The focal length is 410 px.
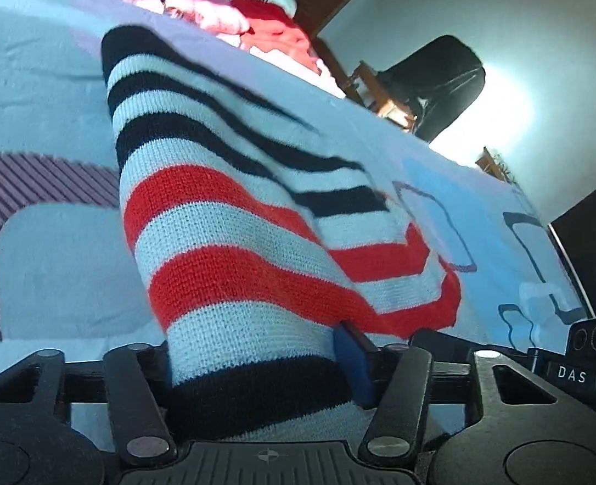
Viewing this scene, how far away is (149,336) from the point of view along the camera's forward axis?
0.497 ft

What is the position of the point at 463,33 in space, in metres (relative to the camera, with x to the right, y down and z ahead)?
(1.179, -1.436, 2.457)

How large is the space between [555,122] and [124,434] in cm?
266.1

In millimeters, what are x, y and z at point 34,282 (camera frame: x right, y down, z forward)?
(-96, 15, 129)

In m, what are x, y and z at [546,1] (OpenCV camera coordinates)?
(1.666, -1.542, 1.998)

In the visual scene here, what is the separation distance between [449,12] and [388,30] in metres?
0.543

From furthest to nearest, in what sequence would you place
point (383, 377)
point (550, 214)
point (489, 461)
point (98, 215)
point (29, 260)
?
point (550, 214) → point (98, 215) → point (29, 260) → point (383, 377) → point (489, 461)

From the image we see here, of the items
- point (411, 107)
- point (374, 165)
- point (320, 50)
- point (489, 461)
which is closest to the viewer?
point (489, 461)

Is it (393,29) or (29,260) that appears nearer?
(29,260)

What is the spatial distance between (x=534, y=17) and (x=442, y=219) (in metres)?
2.574

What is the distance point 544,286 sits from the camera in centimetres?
64.1

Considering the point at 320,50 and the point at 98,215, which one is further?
the point at 320,50

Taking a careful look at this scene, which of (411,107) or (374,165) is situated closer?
(374,165)

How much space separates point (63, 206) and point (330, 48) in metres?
3.595

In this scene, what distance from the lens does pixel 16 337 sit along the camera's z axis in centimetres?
11.5

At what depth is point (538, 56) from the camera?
2100 mm

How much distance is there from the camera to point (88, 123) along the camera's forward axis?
18.5 cm

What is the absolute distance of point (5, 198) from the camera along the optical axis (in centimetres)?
13.5

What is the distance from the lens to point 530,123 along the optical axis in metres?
2.178

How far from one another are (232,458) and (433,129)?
2.790 metres

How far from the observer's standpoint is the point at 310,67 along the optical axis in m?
1.156

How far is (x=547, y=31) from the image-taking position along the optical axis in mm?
2033

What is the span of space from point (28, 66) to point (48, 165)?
7.0 cm
